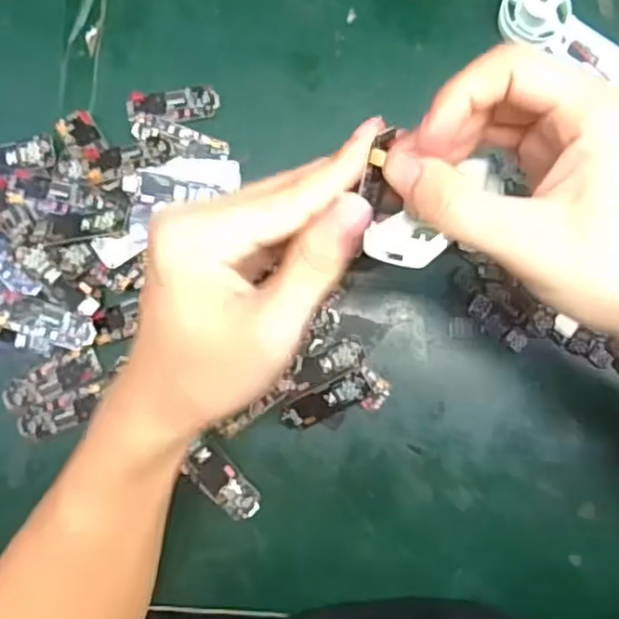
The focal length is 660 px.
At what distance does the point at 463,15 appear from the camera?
379mm

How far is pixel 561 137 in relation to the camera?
216 millimetres

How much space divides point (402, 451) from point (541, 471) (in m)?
0.08

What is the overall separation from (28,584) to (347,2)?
339 mm

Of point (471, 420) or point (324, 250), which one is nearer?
point (324, 250)

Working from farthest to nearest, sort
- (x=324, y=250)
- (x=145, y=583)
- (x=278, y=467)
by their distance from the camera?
1. (x=278, y=467)
2. (x=145, y=583)
3. (x=324, y=250)

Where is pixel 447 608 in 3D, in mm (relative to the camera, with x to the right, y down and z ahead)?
(76, 164, 361)

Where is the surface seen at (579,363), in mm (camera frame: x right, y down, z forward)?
(157, 32, 369)

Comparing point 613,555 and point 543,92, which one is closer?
point 543,92

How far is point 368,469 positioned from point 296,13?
0.880 ft

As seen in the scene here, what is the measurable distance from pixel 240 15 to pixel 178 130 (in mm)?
78

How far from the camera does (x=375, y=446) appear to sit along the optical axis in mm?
377

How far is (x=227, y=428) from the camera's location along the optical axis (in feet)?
1.23

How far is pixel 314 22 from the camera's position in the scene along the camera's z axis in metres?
0.39

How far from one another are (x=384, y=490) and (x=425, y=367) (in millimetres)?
74

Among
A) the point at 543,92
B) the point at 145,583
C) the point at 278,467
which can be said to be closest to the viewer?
the point at 543,92

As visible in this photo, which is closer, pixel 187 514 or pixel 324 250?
pixel 324 250

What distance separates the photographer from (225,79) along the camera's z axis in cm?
38.7

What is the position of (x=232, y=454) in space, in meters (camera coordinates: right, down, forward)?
(-0.041, 0.080, 0.374)

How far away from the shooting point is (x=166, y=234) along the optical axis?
239 mm

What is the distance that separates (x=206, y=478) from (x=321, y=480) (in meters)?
0.06

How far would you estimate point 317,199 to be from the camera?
24.4 cm

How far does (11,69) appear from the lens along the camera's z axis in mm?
392
